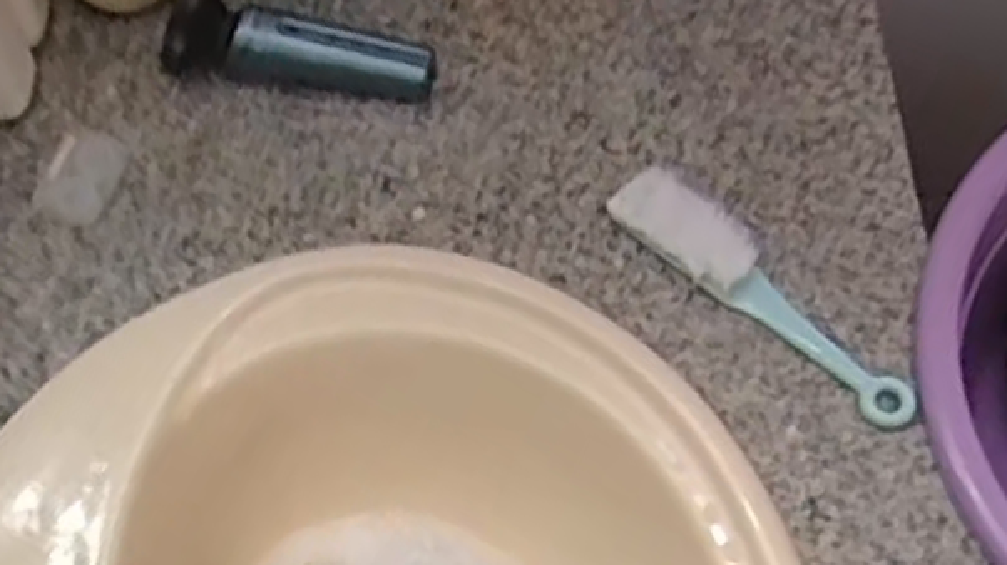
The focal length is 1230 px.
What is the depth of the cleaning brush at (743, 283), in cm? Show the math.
Edge pixels: (627, 181), (918, 411)
Actual span across the line of sight: about 20.6 cm
Span in pixels = sqrt((918 - 627)^2 + (411 - 181)^2) = 371 px
Distance from the camera = focal length * actual span / span in pixels = 1230 * 20.6 / 371 = 68.3 cm
